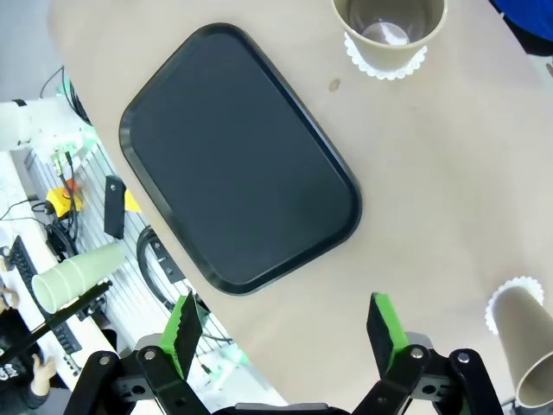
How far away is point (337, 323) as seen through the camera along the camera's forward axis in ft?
1.420

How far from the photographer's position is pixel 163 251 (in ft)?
2.172

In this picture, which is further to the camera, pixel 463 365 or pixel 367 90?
pixel 367 90

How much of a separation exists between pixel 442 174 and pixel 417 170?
31 mm

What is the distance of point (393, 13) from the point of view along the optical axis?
291mm

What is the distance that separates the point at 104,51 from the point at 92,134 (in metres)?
0.276

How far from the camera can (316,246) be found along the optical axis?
1.322 feet

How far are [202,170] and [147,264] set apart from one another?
1.285ft

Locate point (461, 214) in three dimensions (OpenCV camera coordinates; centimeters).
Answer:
(22.1, -0.1, 34.0)

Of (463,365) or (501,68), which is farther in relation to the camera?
(501,68)

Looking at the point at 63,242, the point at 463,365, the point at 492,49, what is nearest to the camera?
the point at 463,365

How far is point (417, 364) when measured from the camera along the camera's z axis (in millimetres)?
86

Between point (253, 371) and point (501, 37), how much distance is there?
778 millimetres

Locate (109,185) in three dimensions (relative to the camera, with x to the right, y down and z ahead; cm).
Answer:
(-40.3, -7.1, 65.9)

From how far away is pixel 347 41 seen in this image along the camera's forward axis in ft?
1.073

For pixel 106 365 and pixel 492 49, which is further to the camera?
pixel 492 49

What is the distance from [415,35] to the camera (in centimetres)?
29.7

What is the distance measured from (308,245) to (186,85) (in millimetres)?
276

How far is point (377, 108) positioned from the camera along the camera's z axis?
340 mm

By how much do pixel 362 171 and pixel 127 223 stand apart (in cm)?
57.4

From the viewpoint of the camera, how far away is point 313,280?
42.6cm

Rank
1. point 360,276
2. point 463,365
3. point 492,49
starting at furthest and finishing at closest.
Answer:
point 360,276 > point 492,49 > point 463,365

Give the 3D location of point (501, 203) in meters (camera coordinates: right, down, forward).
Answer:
(0.271, -0.015, 0.319)
